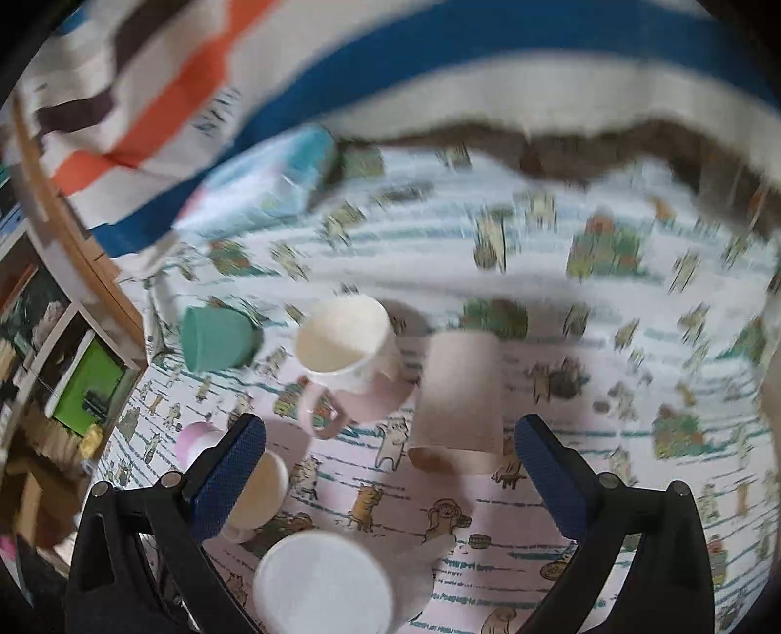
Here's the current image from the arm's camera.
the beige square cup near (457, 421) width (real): 60 millimetres
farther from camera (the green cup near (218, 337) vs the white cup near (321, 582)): the green cup
